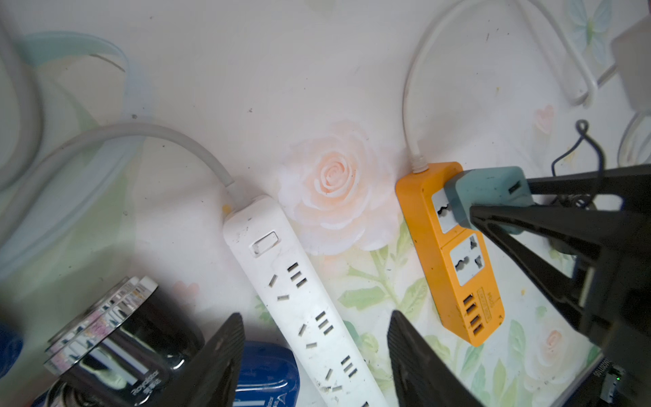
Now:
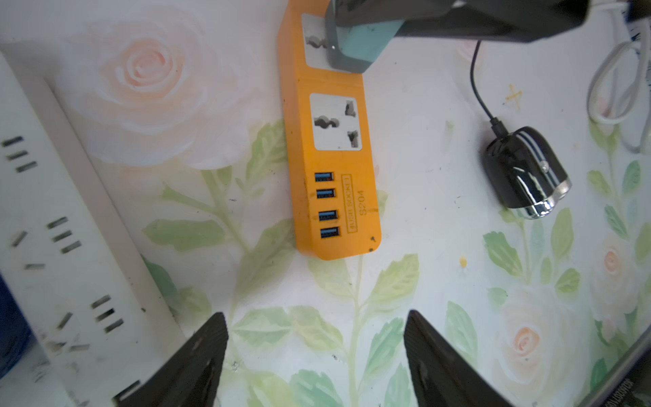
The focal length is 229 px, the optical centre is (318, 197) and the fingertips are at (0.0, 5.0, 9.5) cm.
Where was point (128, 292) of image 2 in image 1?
[357, 351]
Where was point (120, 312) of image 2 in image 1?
[355, 364]
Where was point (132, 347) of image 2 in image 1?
[363, 384]
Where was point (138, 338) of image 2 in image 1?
[364, 378]
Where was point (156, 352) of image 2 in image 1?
[374, 385]
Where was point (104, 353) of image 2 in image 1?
[350, 389]
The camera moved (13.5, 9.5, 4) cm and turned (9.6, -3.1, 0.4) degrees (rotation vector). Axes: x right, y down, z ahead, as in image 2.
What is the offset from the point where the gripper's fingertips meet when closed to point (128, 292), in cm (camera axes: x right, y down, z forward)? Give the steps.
In image 1: (357, 351)
Lens distortion: small
With the camera's turn undone = (357, 351) rotated by (-9.6, 3.1, -0.4) degrees = (378, 417)
Shift in x = 378 − 128 = 250 px
Pixels from centre = 378 − 318 = 60 px
Depth = (focal length × move right − pixels from centre × move ahead) ÷ shift = (229 × 13.5 − 60 × 4) ÷ 250 = (3091.5 − 240) ÷ 250 = 2851.5 ÷ 250 = 11.4 cm
Right of the camera ≈ -9.5 cm
Down from the camera ≈ 4.5 cm
Offset = (right, down, depth) − fingertips = (-9.5, 4.5, 11.4) − (0.0, 5.0, 9.5) = (-9.5, -0.5, 1.9) cm
Between the fingers? no
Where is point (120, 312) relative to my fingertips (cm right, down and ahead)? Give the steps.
In image 1: (355, 364)
Lens distortion: small
With the camera's turn undone = (355, 364) rotated by (-9.6, 3.1, -0.4) degrees = (376, 434)
Shift in x = 376 − 120 = 256 px
Pixels from centre = 376 − 318 = 58 px
Depth = (focal length × move right − pixels from centre × move ahead) ÷ shift = (229 × 13.5 − 58 × 4) ÷ 256 = (3091.5 − 232) ÷ 256 = 2859.5 ÷ 256 = 11.2 cm
Right of the camera ≈ -9.7 cm
Down from the camera ≈ 5.3 cm
Offset = (right, down, depth) − fingertips = (-9.7, 5.3, 11.2) − (0.0, 5.0, 9.5) = (-9.7, 0.3, 1.7) cm
Between the fingers? no
